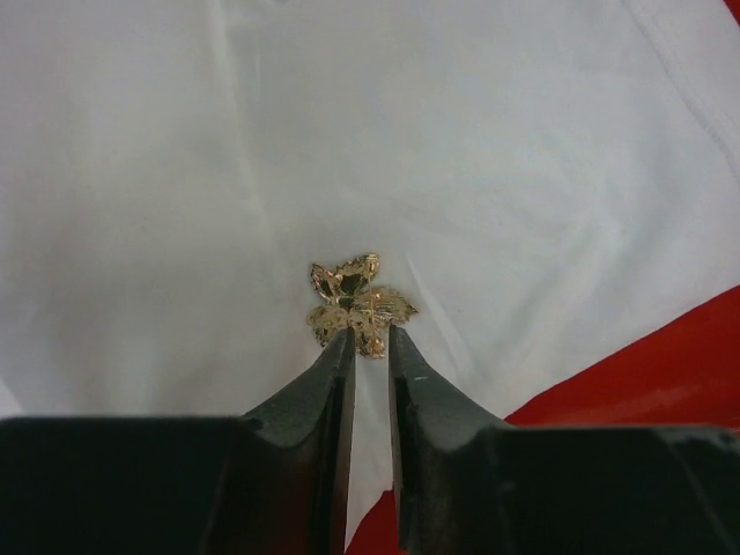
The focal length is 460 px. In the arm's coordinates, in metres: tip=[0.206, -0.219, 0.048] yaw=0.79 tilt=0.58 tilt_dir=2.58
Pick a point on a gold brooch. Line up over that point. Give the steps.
Gold brooch: at (359, 305)
Where the gripper would land: (382, 306)
Error right in the image ≈ -0.008 m
Error up in the image ≈ 0.000 m
Image right, in the arm's axes = (cos(yaw), sin(yaw)) = (cos(0.79), sin(0.79)) = (0.704, 0.710)
Image up, in the arm's axes = (-sin(yaw), cos(yaw)) = (-0.710, 0.704)
Move = error right · image right + error up · image up = -0.008 · (0.704, 0.710) + 0.000 · (-0.710, 0.704) = (-0.006, -0.006) m
Target = tip + move = (0.206, -0.219) + (-0.006, -0.006) = (0.200, -0.225) m
Distance to move = √((-0.006)² + (-0.006)²) = 0.008 m
Lined up before moving (within 0.02 m)? 0.008 < 0.02, so yes
